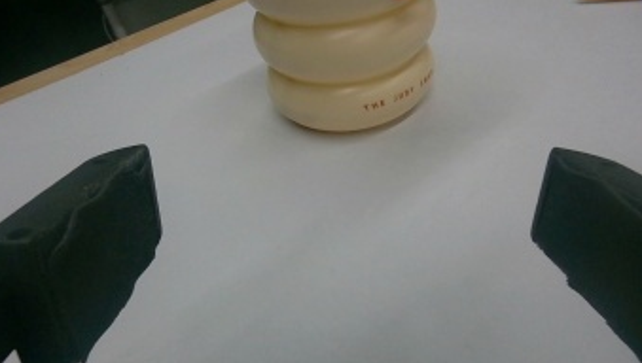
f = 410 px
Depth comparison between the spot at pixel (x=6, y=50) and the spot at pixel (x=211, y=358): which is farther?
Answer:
The spot at pixel (x=6, y=50)
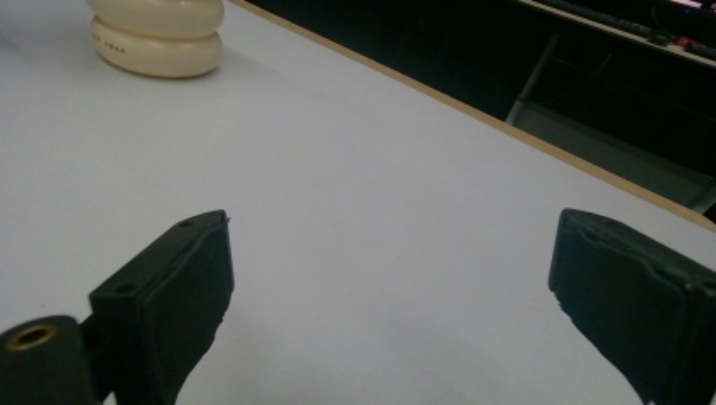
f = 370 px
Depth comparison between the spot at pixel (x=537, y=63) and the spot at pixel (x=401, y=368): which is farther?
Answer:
The spot at pixel (x=537, y=63)
